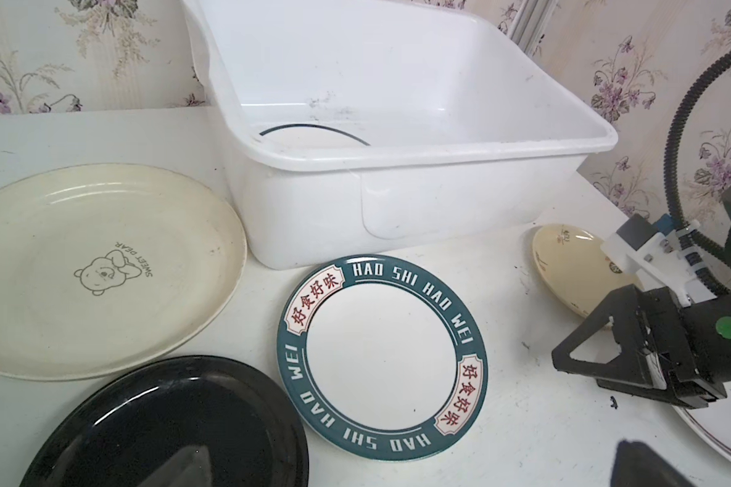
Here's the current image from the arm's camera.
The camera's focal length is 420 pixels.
Does the right half of the photo contain more or less of the black plate @ (185, 401) than the left half?
Less
Would the cream plate @ (83, 270) appear on the left or right if this photo were shown unmirrored?
Left
